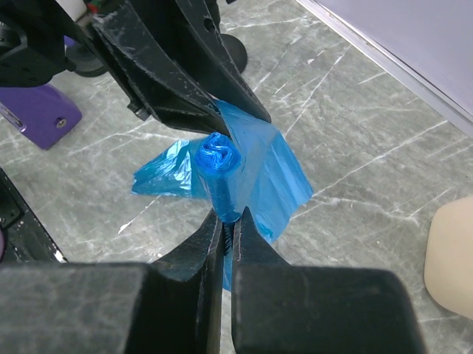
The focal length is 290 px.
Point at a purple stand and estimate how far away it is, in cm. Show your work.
Location: (41, 112)
Endpoints: (16, 127), (55, 88)
Span in the image = sqrt((55 - 16)^2 + (127 - 88)^2) = 55 px
Actual span ≈ 9.9 cm
Distance = focal length * actual span / span in the image = 290 * 9.9 / 55 = 52.2 cm
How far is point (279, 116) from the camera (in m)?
0.58
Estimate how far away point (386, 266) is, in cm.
49.6
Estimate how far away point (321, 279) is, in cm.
3.3
